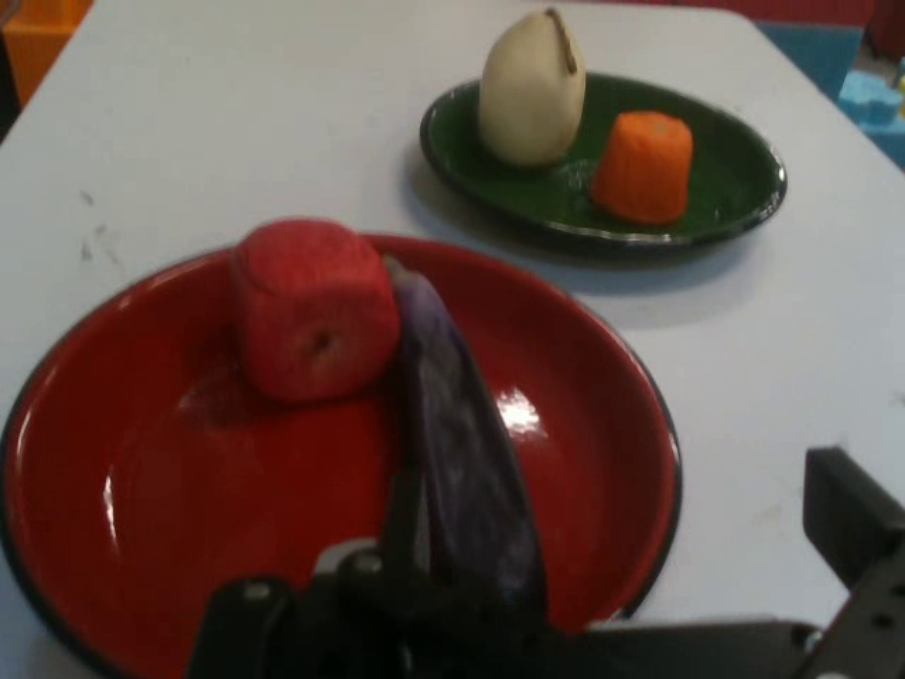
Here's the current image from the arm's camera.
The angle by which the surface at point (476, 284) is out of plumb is 31 degrees.
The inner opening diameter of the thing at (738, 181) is 8.1 in.
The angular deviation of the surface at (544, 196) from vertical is 89 degrees.
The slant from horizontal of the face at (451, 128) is 46 degrees.
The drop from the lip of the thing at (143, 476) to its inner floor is 1.4 in.
